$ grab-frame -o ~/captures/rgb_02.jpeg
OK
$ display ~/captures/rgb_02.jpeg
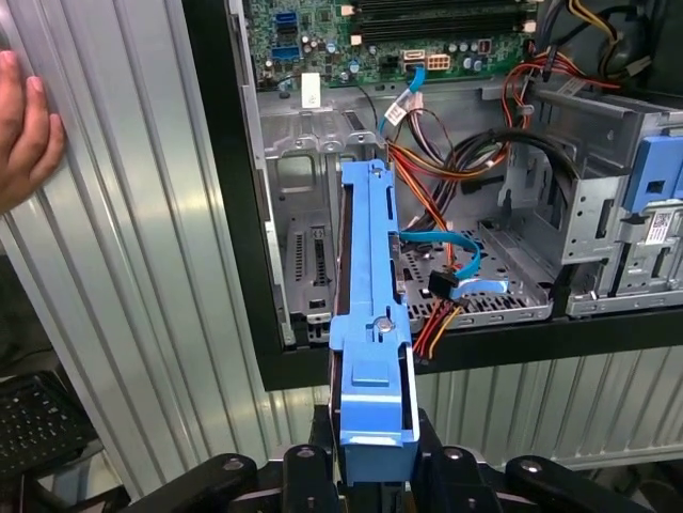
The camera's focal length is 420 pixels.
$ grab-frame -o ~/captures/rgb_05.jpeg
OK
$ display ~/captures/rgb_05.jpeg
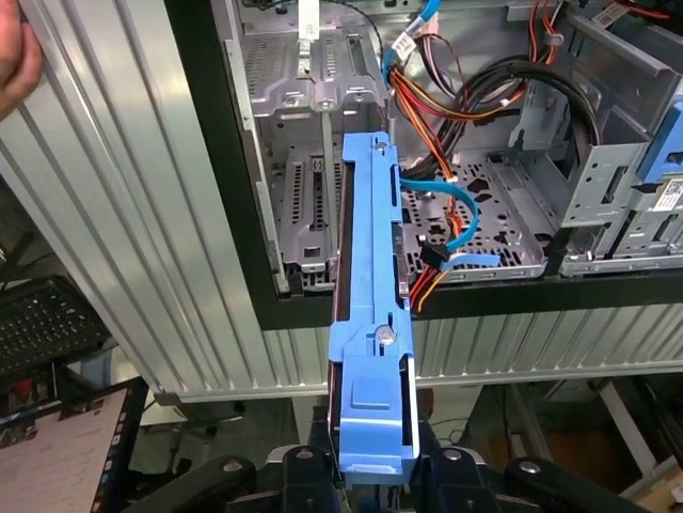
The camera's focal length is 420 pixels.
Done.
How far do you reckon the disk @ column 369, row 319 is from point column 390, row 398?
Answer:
0.029 m.
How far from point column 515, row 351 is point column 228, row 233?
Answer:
0.485 m.
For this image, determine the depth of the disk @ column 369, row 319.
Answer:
0.138 m.
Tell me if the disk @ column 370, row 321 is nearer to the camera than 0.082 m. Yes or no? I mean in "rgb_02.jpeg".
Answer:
No.
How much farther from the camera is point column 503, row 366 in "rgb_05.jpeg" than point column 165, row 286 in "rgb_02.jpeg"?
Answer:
0.241 m.
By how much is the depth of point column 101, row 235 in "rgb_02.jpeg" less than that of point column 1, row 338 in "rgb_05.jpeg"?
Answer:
0.278 m.
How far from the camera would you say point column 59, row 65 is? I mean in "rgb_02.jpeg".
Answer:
0.353 m.
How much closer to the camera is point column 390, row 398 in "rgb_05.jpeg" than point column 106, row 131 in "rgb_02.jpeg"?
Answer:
0.264 m.
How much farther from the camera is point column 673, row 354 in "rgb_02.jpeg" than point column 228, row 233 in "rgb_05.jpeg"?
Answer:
0.079 m.
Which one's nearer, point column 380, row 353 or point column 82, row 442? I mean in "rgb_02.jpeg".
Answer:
Point column 380, row 353.
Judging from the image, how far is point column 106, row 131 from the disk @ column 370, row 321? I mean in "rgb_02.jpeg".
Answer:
0.358 m.
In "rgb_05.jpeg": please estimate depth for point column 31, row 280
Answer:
0.648 m.
